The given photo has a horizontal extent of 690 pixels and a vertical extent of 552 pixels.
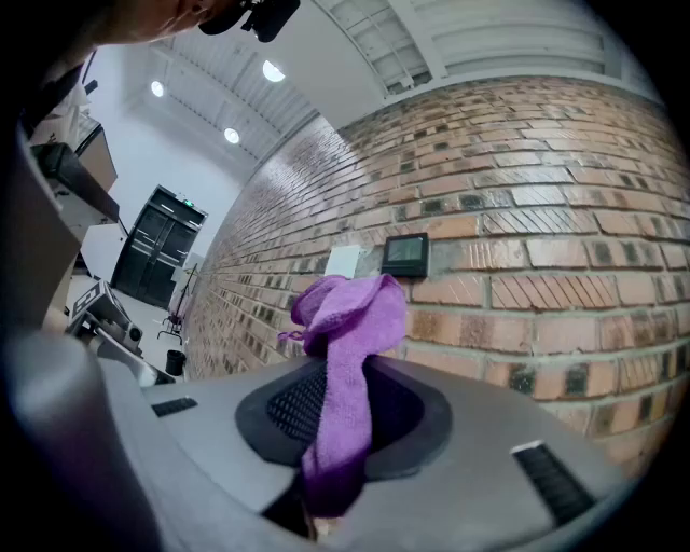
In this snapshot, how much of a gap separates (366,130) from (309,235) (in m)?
0.670

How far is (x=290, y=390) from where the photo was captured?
0.062 meters

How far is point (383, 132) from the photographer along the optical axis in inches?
22.94

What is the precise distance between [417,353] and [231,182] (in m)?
6.704

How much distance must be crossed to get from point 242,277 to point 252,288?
0.241 meters

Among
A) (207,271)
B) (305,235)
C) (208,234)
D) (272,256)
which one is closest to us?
(305,235)

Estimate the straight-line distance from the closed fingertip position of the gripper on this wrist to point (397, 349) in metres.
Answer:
0.189

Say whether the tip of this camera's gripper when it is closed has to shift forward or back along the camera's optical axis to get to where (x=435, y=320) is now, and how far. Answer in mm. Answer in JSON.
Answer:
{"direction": "forward", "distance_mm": 128}

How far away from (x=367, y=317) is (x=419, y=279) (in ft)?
0.709

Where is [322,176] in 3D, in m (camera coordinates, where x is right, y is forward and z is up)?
(-0.108, 0.728, 0.478)

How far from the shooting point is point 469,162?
290mm

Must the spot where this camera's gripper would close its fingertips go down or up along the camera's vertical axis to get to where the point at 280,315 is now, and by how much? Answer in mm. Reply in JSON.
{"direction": "down", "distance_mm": 80}

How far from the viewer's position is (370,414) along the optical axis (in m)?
0.083

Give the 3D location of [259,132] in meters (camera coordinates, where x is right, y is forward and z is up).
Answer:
(-2.600, 3.679, 4.307)

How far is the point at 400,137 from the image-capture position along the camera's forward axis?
1.610ft

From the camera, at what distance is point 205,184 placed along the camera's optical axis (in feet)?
12.858

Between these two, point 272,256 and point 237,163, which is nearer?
point 272,256

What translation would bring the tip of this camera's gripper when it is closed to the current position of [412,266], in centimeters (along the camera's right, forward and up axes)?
(13.0, 17.6, 6.5)

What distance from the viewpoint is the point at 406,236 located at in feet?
1.024

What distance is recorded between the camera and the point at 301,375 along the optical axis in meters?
0.071

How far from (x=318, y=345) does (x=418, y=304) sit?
0.217 m

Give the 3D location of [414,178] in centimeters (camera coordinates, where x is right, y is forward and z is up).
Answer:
(18.4, 37.6, 25.2)

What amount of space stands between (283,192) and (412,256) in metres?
1.091

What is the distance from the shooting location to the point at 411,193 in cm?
36.5

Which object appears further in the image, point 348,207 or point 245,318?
point 245,318

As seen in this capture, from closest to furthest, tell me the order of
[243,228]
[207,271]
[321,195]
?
[321,195], [243,228], [207,271]

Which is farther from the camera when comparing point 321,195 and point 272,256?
point 272,256
